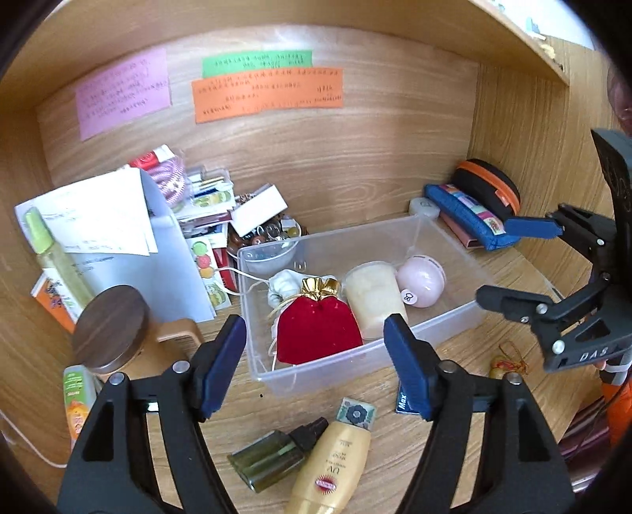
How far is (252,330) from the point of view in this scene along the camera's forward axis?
0.638 ft

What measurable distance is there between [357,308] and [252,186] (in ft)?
0.753

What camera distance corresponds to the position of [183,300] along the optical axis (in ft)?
0.841

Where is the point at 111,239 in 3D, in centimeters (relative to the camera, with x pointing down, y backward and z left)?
(-1.3, -14.7, 16.8)

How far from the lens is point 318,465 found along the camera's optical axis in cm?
13.9

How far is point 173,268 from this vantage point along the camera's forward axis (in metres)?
0.229

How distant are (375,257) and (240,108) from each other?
278 mm

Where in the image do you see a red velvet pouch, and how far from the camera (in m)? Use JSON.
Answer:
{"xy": [318, 330], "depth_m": 0.210}

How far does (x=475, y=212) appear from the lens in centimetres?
35.4

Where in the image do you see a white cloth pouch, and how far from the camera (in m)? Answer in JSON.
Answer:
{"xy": [283, 287], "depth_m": 0.247}

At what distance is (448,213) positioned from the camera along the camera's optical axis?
40.5 centimetres

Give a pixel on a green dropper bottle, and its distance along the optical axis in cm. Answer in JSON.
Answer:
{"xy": [273, 455], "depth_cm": 13.5}

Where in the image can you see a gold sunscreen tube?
(330, 469)

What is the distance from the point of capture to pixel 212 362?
0.245 feet

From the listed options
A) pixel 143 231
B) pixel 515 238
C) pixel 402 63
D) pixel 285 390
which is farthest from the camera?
pixel 515 238

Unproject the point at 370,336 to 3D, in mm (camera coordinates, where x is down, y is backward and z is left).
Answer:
(82, -236, -56)

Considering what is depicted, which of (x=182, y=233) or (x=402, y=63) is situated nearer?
(x=182, y=233)

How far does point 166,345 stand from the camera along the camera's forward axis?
0.565ft

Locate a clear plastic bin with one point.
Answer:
(446, 324)

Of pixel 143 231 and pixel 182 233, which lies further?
pixel 182 233

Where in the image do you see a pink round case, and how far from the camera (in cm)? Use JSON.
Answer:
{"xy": [421, 287], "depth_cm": 25.3}

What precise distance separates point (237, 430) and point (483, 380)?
0.216 meters

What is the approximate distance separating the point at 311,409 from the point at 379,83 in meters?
0.438
